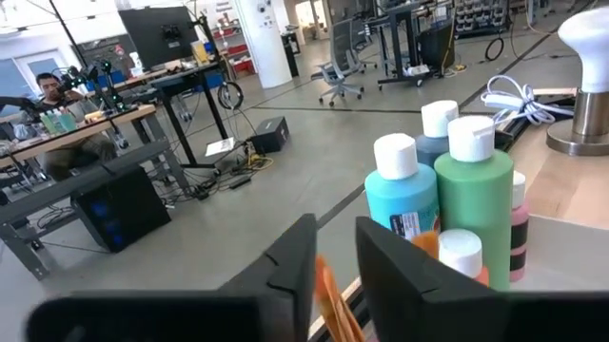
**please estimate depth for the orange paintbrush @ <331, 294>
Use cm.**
around 11.3 cm

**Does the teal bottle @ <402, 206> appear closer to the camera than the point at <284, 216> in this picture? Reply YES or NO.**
YES

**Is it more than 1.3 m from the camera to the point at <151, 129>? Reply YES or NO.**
YES

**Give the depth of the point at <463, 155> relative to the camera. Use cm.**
around 19.9 cm

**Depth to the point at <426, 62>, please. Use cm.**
around 403.9 cm

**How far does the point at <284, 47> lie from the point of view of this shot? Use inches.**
around 220.2 in

